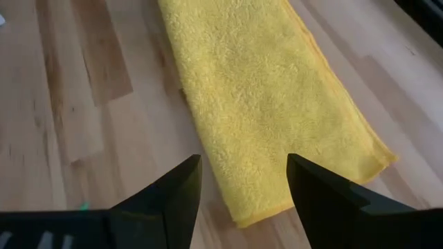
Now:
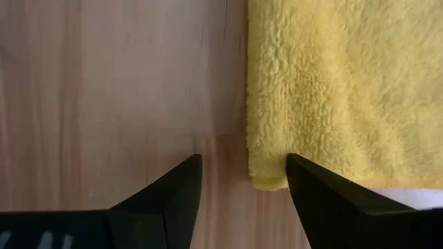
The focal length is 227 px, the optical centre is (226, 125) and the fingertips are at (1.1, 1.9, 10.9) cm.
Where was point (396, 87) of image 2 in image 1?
[296, 138]
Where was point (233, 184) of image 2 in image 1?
[226, 231]
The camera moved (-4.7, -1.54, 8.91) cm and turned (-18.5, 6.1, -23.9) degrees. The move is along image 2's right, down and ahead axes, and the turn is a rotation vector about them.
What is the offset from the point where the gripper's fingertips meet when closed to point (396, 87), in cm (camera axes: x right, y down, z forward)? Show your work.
Same point in image 1: (296, 138)
Lens distortion: small
Corrected for the turn = (296, 138) rotated by (18.5, -6.1, 23.9) degrees = (276, 89)
Shift in x = 276 − 396 = -120 px
Pixels from centre = 276 − 226 = 50 px
Depth = (focal length × move right − pixels from centre × move ahead) ÷ shift = (227 × (-4.7) − 50 × 8.91) ÷ (-120) = (-1066.9 − 445.5) ÷ (-120) = -1512.4 ÷ (-120) = 12.6 cm
Right of the camera ≈ 9.6 cm
Down from the camera ≈ -2.2 cm
Offset = (right, down, depth) − fingertips = (9.6, -2.2, 12.6) − (1.1, 1.9, 10.9) = (8.5, -4.1, 1.7) cm
Between the fingers? no
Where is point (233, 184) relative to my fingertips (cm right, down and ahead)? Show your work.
Same point in image 1: (226, 231)
Lens distortion: small
Corrected for the turn = (226, 231) rotated by (18.5, -6.1, 23.9) degrees = (178, 141)
Shift in x = 178 − 233 = -55 px
Pixels from centre = 178 − 226 = -48 px
Depth = (focal length × move right − pixels from centre × move ahead) ÷ shift = (227 × (-4.7) − (-48) × 8.91) ÷ (-55) = (-1066.9 − (-427.68)) ÷ (-55) = -639.22 ÷ (-55) = 11.6 cm
Right of the camera = (x − centre x) × depth ÷ focal length = (233 − 226) × 11.6 ÷ 227 = 0.4 cm
Down from the camera = (y − centre y) × depth ÷ focal length = (184 − 125) × 11.6 ÷ 227 = 3.0 cm
Offset = (right, down, depth) − fingertips = (0.4, 3.0, 11.6) − (1.1, 1.9, 10.9) = (-0.7, 1.1, 0.7) cm
Between the fingers? maybe
